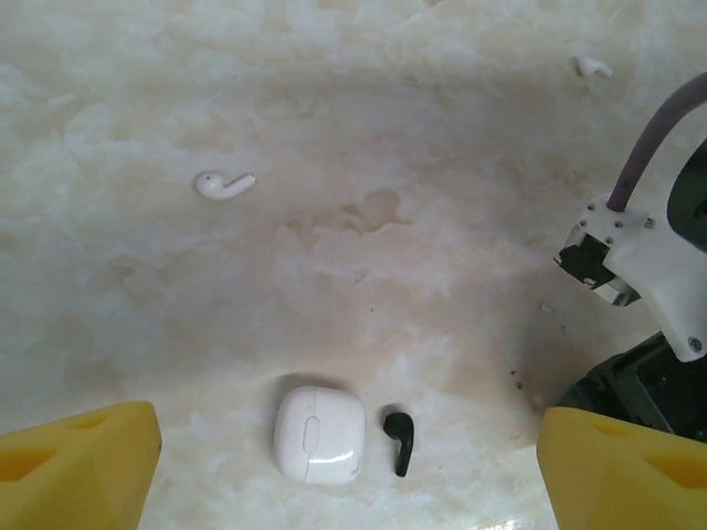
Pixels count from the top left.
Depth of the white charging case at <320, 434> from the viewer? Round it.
roughly 21 centimeters
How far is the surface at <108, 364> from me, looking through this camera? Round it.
roughly 21 centimeters
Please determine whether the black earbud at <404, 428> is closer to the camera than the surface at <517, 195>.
yes
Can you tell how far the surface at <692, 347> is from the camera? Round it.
roughly 17 centimeters
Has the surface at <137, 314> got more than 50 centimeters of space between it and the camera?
no
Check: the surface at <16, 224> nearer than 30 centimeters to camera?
yes
